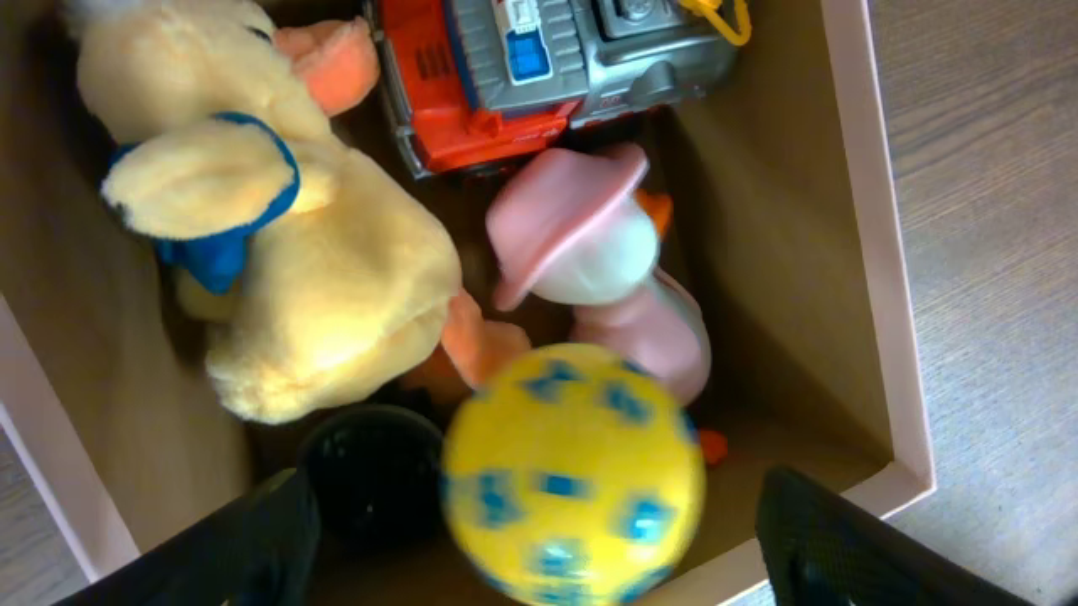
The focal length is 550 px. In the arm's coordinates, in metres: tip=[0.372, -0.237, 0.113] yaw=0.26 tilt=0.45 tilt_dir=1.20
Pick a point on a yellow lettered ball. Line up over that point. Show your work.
Yellow lettered ball: pixel (575, 463)
Where the gripper would land: (515, 464)
Gap right in the picture ≈ 0.011 m
Gap up in the picture ≈ 0.000 m
Picture right, in the arm's axes = (cos(yaw), sin(yaw)) = (cos(0.26), sin(0.26)) = (0.966, 0.257)
Picture up, in the arm's axes = (-sin(yaw), cos(yaw)) = (-0.257, 0.966)
Move = gap right × picture right + gap up × picture up = 0.011 × (0.966, 0.257) + 0.000 × (-0.257, 0.966) = (0.011, 0.003) m
Target = tip + move = (0.372, -0.237) + (0.011, 0.003) = (0.383, -0.234) m
Length of the move = √(0.011² + 0.003²) = 0.011 m
Lined up to begin with (within 0.02 m)? 0.011 < 0.02, so yes
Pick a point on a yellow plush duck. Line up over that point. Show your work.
Yellow plush duck: pixel (263, 204)
Where the gripper would land: (515, 464)
Gap right in the picture ≈ -0.049 m
Gap up in the picture ≈ 0.052 m
Picture right, in the arm's axes = (cos(yaw), sin(yaw)) = (cos(0.26), sin(0.26)) = (0.966, 0.257)
Picture up, in the arm's axes = (-sin(yaw), cos(yaw)) = (-0.257, 0.966)
Move = gap right × picture right + gap up × picture up = -0.049 × (0.966, 0.257) + 0.052 × (-0.257, 0.966) = (-0.061, 0.038) m
Target = tip + move = (0.372, -0.237) + (-0.061, 0.038) = (0.311, -0.199) m
Length of the move = √((-0.061)² + 0.038²) = 0.072 m
Lined up to begin with (within 0.02 m)? 0.072 ≥ 0.02, so no
